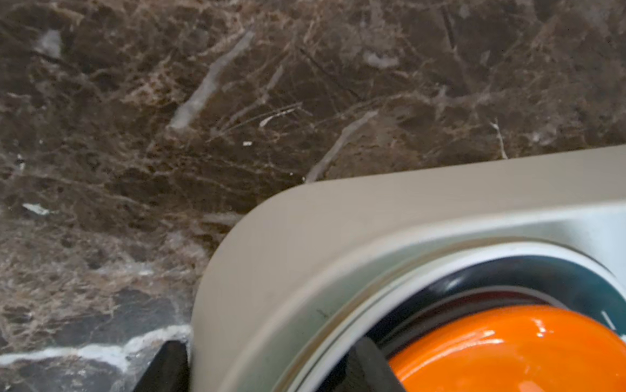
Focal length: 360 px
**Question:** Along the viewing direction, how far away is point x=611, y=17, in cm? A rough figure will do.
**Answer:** 18 cm

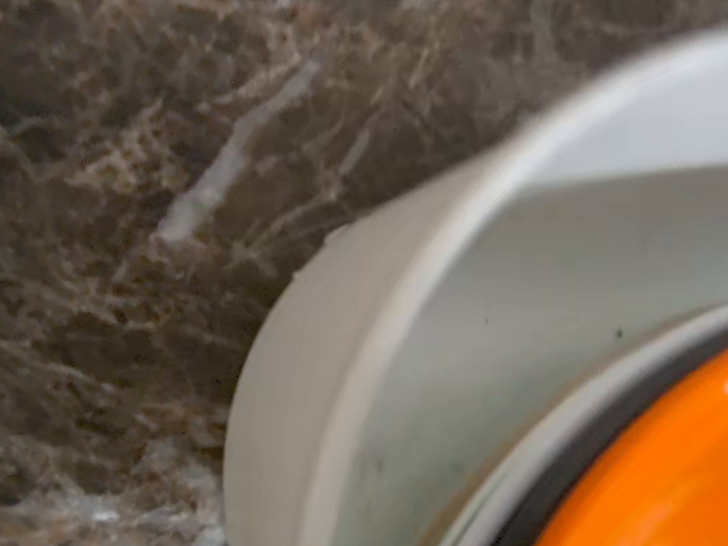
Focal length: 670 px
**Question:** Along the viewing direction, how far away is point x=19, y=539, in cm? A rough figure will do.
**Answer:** 11 cm

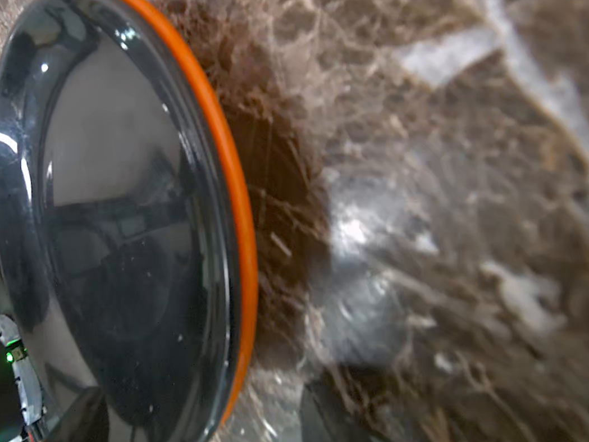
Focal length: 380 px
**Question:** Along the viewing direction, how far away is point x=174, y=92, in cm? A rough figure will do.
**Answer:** 8 cm

